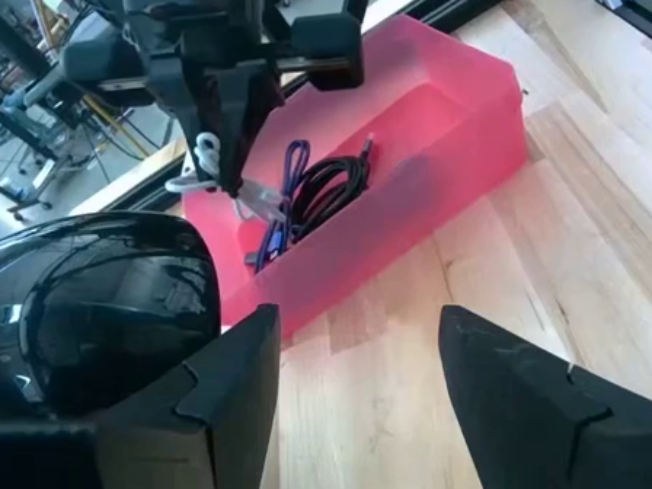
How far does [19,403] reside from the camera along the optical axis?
0.136 metres

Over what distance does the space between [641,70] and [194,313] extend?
1.050ft

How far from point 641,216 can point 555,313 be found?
0.230ft

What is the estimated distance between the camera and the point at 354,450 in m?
0.263

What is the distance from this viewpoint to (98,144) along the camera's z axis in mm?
3957

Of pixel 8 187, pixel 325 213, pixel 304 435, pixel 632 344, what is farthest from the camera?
pixel 8 187

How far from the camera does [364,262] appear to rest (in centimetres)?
32.0

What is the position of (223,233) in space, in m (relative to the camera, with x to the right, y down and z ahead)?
(-0.099, -0.011, 0.454)

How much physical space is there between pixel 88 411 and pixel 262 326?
0.088 m

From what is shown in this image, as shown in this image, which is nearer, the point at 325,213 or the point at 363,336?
the point at 363,336

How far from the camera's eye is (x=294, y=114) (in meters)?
0.447

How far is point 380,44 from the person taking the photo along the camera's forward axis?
425 millimetres

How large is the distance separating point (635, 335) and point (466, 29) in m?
0.346

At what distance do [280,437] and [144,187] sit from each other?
461mm

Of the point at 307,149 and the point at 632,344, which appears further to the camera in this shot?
the point at 307,149

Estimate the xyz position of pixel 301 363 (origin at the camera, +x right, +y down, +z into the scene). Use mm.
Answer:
(-16, 80, 319)

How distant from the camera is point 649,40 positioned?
31.8 centimetres

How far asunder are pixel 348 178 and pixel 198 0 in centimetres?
19.2

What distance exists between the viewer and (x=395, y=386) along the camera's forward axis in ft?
0.893

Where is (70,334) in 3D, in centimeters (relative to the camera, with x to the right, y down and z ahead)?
(-8.0, 2.8, 14.5)

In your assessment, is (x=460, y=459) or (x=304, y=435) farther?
(x=304, y=435)

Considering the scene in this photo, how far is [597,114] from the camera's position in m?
0.304

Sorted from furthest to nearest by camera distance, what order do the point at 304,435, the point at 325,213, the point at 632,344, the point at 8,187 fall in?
the point at 8,187
the point at 325,213
the point at 304,435
the point at 632,344
